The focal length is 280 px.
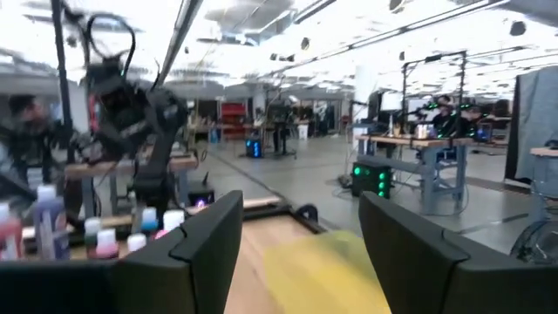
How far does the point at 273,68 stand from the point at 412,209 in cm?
394.0

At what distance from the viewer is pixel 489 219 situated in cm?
301.7

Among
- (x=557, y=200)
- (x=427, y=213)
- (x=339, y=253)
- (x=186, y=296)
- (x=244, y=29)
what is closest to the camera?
(x=186, y=296)

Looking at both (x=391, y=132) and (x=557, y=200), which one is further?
(x=391, y=132)

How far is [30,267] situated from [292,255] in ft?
1.704

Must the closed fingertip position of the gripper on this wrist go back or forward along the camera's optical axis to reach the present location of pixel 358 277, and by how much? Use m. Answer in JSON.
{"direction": "forward", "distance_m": 0.404}

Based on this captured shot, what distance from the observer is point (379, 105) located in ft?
11.789

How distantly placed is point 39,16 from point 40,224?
15.900 feet

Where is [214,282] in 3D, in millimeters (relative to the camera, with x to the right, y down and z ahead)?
(-16, 33, 73)

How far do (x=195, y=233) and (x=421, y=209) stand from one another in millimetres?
3680

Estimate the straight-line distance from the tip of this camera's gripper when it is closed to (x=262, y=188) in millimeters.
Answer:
4006

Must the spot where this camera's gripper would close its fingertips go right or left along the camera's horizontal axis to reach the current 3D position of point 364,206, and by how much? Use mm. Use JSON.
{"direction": "right", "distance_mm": 21}

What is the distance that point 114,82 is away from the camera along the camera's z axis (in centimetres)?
49.3

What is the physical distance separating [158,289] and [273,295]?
0.476 meters

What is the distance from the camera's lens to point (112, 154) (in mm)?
492

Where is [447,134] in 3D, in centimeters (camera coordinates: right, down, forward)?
(200.6, -23.9, 332.2)

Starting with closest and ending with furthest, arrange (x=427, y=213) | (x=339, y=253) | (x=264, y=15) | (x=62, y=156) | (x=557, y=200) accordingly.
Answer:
1. (x=339, y=253)
2. (x=62, y=156)
3. (x=557, y=200)
4. (x=427, y=213)
5. (x=264, y=15)

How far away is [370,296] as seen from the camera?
460 mm

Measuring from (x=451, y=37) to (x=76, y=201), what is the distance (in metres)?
5.707

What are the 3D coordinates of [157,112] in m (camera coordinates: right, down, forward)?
(-0.220, -0.077, 0.514)

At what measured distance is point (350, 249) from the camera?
551 mm

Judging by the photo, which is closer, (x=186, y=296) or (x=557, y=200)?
(x=186, y=296)

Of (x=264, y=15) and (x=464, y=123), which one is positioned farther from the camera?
(x=264, y=15)

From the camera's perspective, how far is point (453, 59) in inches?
133.53

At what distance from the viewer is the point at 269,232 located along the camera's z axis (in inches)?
28.64

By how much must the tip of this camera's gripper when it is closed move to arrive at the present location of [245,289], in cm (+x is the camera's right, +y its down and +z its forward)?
(-6.7, 21.3, 37.8)

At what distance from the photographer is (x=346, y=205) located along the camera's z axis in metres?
3.480
